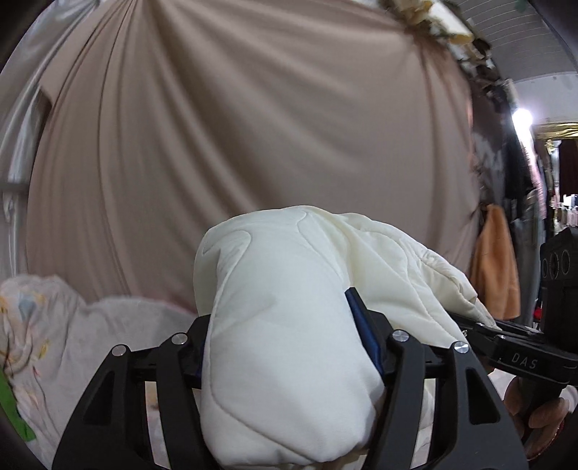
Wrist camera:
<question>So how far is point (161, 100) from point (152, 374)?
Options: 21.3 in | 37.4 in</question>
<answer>21.3 in</answer>
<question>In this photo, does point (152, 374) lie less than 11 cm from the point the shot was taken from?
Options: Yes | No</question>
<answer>Yes</answer>
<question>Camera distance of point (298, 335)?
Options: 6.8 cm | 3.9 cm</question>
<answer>6.8 cm</answer>
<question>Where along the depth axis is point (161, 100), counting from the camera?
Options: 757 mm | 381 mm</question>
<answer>381 mm</answer>
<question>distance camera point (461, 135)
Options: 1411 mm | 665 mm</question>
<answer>665 mm</answer>
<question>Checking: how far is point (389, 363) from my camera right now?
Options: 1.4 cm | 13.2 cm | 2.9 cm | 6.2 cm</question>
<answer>6.2 cm</answer>
